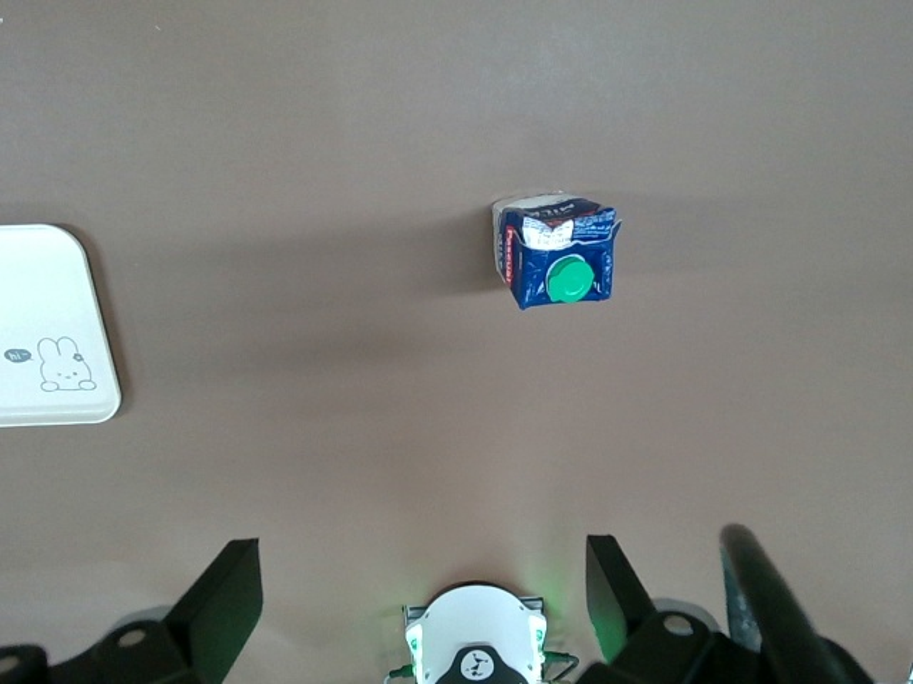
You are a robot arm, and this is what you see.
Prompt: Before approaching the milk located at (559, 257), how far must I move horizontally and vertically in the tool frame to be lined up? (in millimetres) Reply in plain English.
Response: The sideways and vertical offset from the gripper's axis to the milk located at (559, 257) is 81 mm to the right and 94 mm up.

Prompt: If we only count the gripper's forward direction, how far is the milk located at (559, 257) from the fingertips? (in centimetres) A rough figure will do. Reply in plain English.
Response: Along the gripper's pointing direction, the milk located at (559, 257) lies ahead of the fingertips by 23 cm.

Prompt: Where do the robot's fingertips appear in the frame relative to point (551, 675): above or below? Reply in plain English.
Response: In the frame, the robot's fingertips are above point (551, 675).

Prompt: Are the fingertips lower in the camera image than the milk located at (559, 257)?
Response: Yes.

